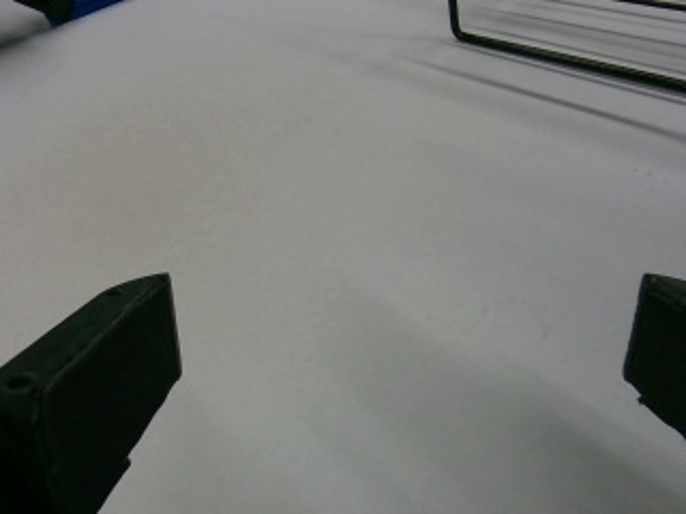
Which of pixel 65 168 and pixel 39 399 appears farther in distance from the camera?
pixel 65 168

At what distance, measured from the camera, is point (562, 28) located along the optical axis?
226mm

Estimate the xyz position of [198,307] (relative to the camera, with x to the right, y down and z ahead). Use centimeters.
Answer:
(-5.4, 1.9, 17.5)

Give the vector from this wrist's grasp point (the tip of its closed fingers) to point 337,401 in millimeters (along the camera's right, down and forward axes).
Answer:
(-14, 37, 27)

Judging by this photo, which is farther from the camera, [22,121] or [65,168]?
[22,121]

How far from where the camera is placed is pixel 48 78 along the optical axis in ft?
1.119

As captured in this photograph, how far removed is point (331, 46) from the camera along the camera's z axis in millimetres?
270

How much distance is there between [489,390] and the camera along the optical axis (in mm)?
130

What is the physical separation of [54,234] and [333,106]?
0.148 metres

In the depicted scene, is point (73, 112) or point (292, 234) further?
point (73, 112)

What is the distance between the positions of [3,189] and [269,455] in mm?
230

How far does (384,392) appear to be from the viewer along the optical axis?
138mm

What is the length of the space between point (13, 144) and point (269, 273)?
223 millimetres

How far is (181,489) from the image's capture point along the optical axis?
0.135 m

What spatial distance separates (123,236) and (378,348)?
0.436 ft

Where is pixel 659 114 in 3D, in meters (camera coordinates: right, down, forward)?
(0.124, -0.056, 0.177)

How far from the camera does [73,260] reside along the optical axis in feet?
0.689

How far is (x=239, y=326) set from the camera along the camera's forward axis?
165 mm

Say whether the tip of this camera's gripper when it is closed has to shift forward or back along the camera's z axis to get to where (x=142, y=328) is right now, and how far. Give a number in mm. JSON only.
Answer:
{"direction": "back", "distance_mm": 34}

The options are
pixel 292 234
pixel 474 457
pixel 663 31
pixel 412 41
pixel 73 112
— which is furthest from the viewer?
pixel 73 112

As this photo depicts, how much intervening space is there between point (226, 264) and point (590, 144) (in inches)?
5.89

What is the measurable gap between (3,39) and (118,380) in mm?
486

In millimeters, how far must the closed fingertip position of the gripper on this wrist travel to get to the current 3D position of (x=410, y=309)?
43

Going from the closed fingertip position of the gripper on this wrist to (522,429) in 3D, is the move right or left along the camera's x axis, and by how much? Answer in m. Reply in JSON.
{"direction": "right", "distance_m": 0.035}

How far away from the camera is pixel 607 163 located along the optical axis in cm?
16.9

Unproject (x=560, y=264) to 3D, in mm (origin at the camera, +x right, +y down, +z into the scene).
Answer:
(71, 2, 149)

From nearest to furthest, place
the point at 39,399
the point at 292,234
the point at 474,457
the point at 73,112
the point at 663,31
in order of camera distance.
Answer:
the point at 39,399 < the point at 474,457 < the point at 292,234 < the point at 663,31 < the point at 73,112
